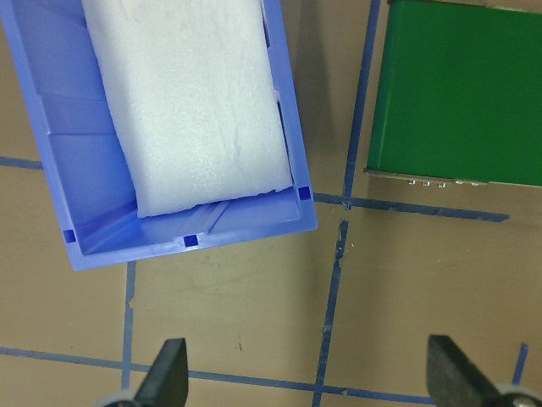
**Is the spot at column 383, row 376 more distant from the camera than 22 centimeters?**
Yes.

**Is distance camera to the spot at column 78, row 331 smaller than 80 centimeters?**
Yes.

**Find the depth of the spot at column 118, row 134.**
~39.5 centimeters.

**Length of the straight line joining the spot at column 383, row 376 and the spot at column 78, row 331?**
~37.9 centimeters.

